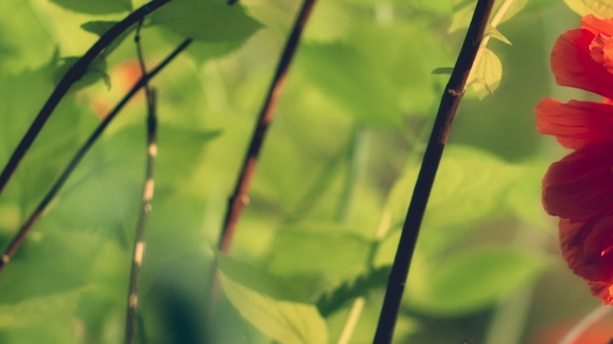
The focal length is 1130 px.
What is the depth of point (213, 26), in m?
0.382
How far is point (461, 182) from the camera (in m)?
0.460
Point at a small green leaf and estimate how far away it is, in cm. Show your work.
Pixel: (206, 17)
Edges: (153, 12), (260, 26)
Span in the image = √((260 − 153)² + (26 − 12)²) = 108 px
Actual span ≈ 3.6 cm
Distance from the camera = focal length × actual span / span in the image = 1130 × 3.6 / 108 = 37.7 cm
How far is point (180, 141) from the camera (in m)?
0.503
